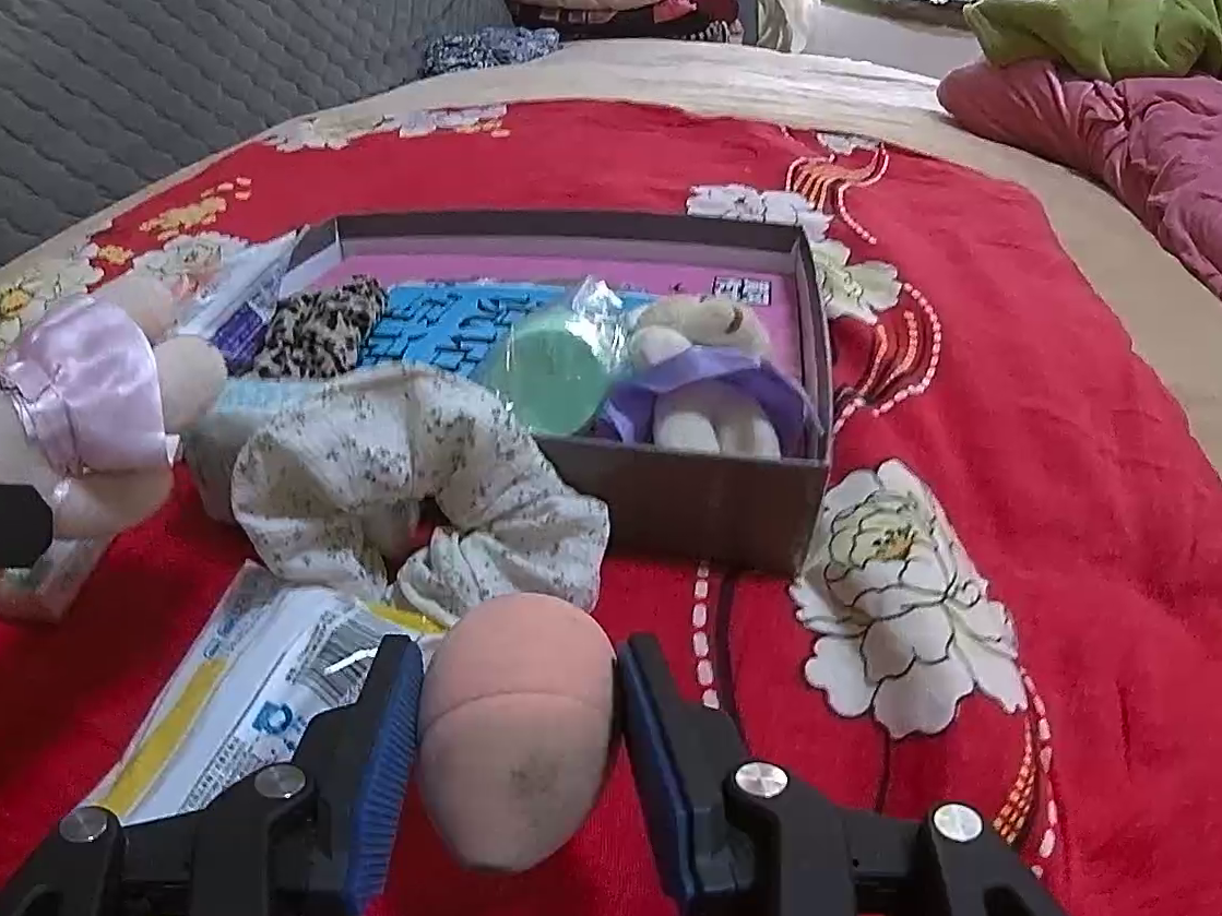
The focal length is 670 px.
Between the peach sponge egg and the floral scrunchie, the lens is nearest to the peach sponge egg.
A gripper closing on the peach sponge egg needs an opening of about 3.2 centimetres.
